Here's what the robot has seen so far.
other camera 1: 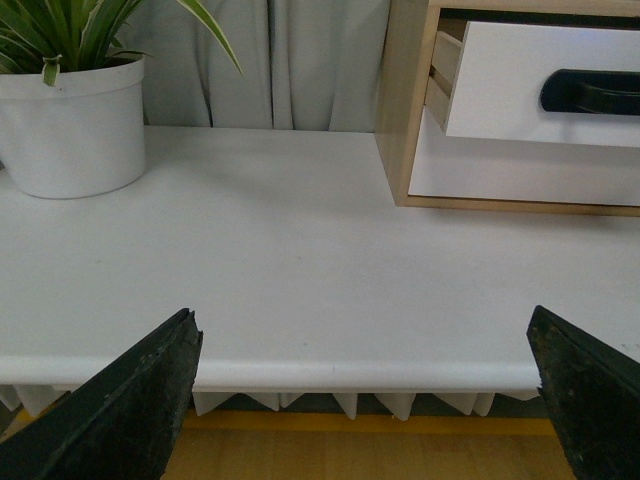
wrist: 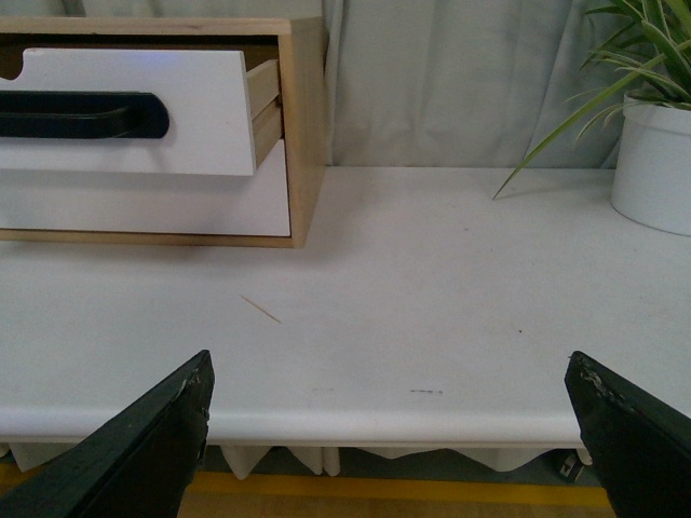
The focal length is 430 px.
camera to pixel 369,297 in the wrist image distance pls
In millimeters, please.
373 mm.
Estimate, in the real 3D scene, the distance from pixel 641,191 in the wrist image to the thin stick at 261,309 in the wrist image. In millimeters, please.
436 mm.
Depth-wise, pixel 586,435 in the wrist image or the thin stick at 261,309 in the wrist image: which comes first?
Pixel 586,435 in the wrist image.
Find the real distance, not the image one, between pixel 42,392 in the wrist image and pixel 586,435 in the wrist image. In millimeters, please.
321 mm.
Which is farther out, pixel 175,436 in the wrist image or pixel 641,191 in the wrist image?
Pixel 641,191 in the wrist image.
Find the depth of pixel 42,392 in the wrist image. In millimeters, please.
283 mm.
